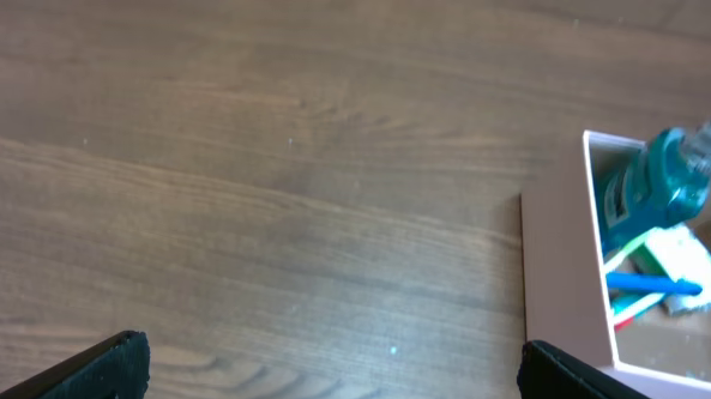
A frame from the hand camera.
> Can you tell me the distance from the gripper's fingers to the bottle at [651, 192]? Tell me briefly.
Something like 29 centimeters.
